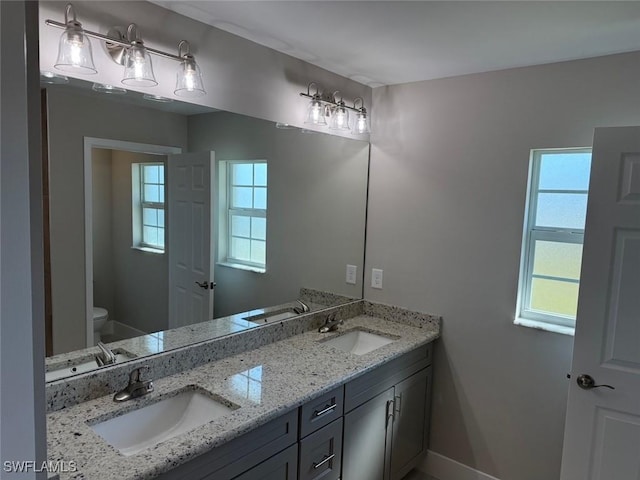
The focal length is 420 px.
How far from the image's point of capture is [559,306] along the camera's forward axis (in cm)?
230

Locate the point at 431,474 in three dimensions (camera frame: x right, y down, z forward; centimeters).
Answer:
(71, 150, 270)

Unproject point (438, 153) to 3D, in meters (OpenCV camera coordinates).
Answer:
(0.72, -0.53, 2.58)

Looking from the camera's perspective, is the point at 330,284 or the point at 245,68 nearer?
the point at 245,68

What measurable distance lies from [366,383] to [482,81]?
1791 millimetres

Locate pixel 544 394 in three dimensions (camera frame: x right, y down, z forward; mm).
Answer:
(1224, 843, 2299)

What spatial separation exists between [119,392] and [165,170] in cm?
93

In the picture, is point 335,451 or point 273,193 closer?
point 335,451

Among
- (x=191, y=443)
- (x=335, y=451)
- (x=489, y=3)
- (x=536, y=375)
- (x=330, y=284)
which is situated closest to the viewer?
(x=191, y=443)

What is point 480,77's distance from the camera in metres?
2.42

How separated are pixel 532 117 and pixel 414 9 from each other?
1025 millimetres

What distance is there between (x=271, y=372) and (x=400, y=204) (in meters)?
1.41

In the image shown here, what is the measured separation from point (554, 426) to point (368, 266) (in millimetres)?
1402

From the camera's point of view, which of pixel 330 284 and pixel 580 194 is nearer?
pixel 580 194

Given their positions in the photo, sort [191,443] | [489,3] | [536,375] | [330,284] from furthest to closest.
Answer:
1. [330,284]
2. [536,375]
3. [489,3]
4. [191,443]

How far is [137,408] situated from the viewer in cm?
154

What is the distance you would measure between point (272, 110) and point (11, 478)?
1906 mm

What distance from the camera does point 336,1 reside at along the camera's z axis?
1604 millimetres

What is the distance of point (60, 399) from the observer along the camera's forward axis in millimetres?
1478

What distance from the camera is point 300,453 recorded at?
171cm

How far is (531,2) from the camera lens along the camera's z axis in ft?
5.08

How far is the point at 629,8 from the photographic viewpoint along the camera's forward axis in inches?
61.7

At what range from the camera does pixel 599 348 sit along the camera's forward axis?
6.25 feet
